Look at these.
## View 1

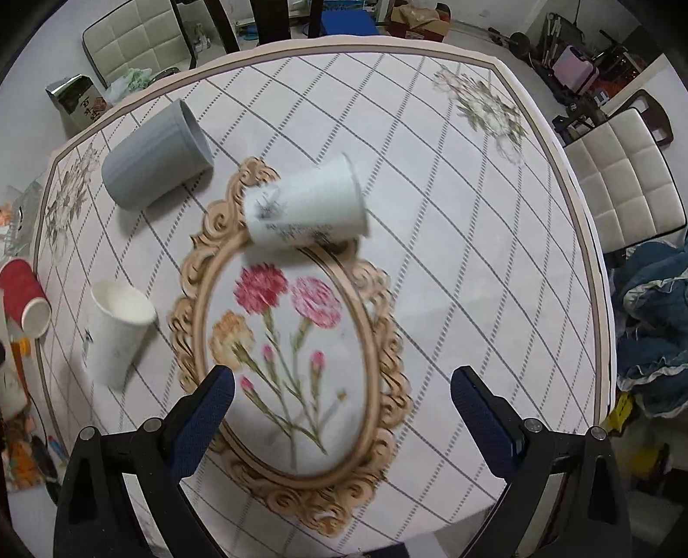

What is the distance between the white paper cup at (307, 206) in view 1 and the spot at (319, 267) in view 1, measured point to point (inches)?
The distance of the white paper cup at (307, 206) in view 1 from the spot at (319, 267) in view 1 is about 2.7 in.
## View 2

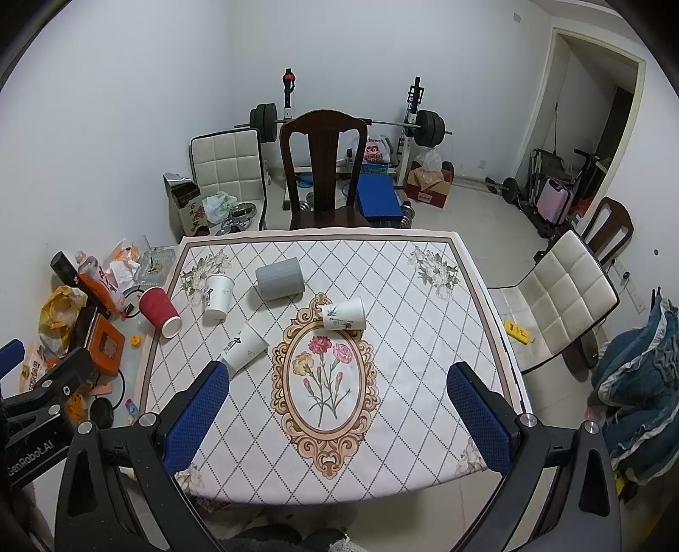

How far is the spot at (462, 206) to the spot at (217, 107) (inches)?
The 3D distance between the spot at (462, 206) and the spot at (217, 107) comes to 91.3 in.
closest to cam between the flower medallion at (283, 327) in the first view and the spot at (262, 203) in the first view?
Between the flower medallion at (283, 327) in the first view and the spot at (262, 203) in the first view, the one that comes first in depth is the spot at (262, 203) in the first view.
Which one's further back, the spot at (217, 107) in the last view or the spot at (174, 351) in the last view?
Ranking the spot at (217, 107) in the last view and the spot at (174, 351) in the last view by depth, the farther comes out as the spot at (217, 107) in the last view.
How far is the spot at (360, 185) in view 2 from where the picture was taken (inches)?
The spot at (360, 185) in view 2 has a depth from the camera of 71.9 in.
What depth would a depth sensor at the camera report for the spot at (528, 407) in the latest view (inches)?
The photo places the spot at (528, 407) in the latest view at a depth of 18.3 in.
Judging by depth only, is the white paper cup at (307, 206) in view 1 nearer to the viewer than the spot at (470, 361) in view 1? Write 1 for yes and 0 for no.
1
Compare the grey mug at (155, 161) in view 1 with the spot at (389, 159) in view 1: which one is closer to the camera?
Of the spot at (389, 159) in view 1 and the grey mug at (155, 161) in view 1, the one nearer the lens is the grey mug at (155, 161) in view 1.
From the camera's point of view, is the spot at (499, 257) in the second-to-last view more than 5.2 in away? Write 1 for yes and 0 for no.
1
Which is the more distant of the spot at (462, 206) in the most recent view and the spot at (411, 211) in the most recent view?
Comparing how far the spot at (462, 206) in the most recent view and the spot at (411, 211) in the most recent view are from the camera, the farther is the spot at (462, 206) in the most recent view.
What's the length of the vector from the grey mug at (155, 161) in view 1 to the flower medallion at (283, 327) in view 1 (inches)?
distance from the grey mug at (155, 161) in view 1 to the flower medallion at (283, 327) in view 1 is roughly 7.7 in
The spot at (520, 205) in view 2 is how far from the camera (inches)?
Seen from the camera, the spot at (520, 205) in view 2 lies at a depth of 93.4 in.
